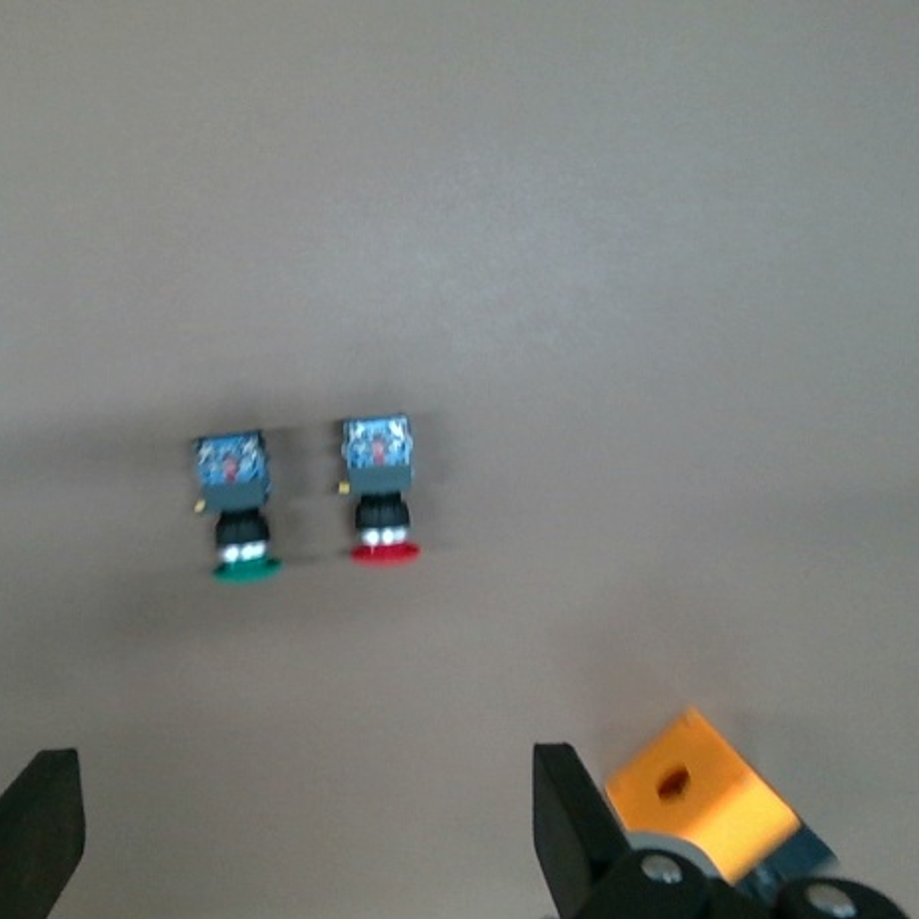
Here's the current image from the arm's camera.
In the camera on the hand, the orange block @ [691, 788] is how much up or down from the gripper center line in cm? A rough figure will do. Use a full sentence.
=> Relative to where the jaws point in the wrist view, the orange block @ [691, 788] is 13 cm down.
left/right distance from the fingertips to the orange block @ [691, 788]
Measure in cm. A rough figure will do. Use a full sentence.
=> The off-center distance of the orange block @ [691, 788] from the gripper centerline is 19 cm right.
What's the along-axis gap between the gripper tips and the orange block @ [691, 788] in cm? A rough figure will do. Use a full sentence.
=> The approach depth from the fingertips to the orange block @ [691, 788] is about 22 cm.
